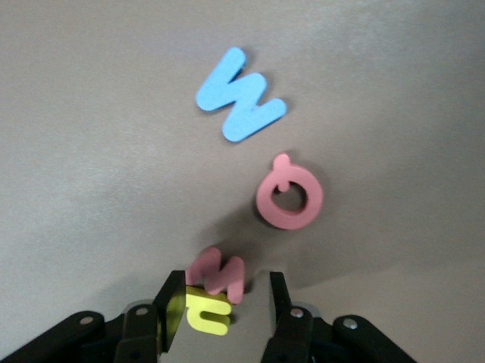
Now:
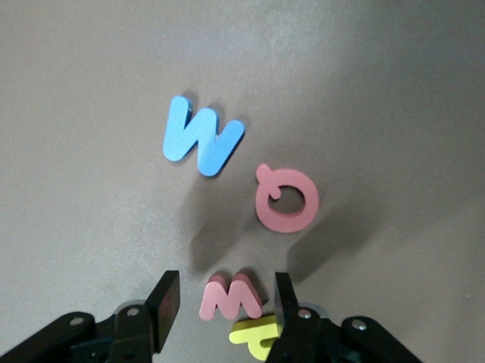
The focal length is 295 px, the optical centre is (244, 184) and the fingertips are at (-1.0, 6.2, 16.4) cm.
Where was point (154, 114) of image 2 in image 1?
[204, 54]
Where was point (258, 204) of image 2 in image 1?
[262, 189]
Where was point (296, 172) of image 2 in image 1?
[311, 175]
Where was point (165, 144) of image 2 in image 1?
[201, 89]
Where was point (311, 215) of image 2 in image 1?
[304, 221]
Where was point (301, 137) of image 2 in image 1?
[332, 146]
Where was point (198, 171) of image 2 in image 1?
[221, 130]
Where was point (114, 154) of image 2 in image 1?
[144, 73]
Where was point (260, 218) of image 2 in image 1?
[257, 202]
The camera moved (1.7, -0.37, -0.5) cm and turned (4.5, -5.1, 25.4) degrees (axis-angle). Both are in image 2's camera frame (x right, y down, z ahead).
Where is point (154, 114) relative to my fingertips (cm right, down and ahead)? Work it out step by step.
In image 1: (204, 54)
Lens distortion: small
Corrected for the turn = (204, 54) rotated by (-4.5, 5.1, -25.4) degrees = (186, 104)
Disparity in x = 186 - 154 = 32 px
Pixels from centre = 186 - 244 = -58 px
Depth = (focal length * move right - pixels from centre * move ahead) / disparity = (295 * 1.7 - (-58) * (-0.5)) / 32 = (501.5 - 29) / 32 = 472.5 / 32 = 14.8 cm
Right of the camera = (x - centre x) * depth / focal length = (154 - 244) * 14.8 / 295 = -4.5 cm
Down from the camera = (y - centre y) * depth / focal length = (114 - 184) * 14.8 / 295 = -3.5 cm
From the fingertips = (right, down, depth) - fingertips = (-4.5, -3.5, 14.8) - (-1.0, 6.2, 16.4) = (-3.5, -9.7, -1.6) cm
Between the fingers? no
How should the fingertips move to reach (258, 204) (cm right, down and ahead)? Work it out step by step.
In image 1: (262, 189)
Lens distortion: small
Corrected for the turn = (262, 189) rotated by (-4.5, 5.1, -25.4) degrees = (293, 198)
Disparity in x = 293 - 258 = 35 px
Pixels from centre = 293 - 244 = 49 px
Depth = (focal length * move right - pixels from centre * move ahead) / disparity = (295 * 1.7 - 49 * (-0.5)) / 35 = (501.5 - (-24.5)) / 35 = 526 / 35 = 15.0 cm
Right of the camera = (x - centre x) * depth / focal length = (258 - 244) * 15.0 / 295 = 0.7 cm
Down from the camera = (y - centre y) * depth / focal length = (204 - 184) * 15.0 / 295 = 1.0 cm
From the fingertips = (right, down, depth) - fingertips = (0.7, 1.0, 15.0) - (-1.0, 6.2, 16.4) = (1.7, -5.2, -1.4) cm
Between the fingers? no
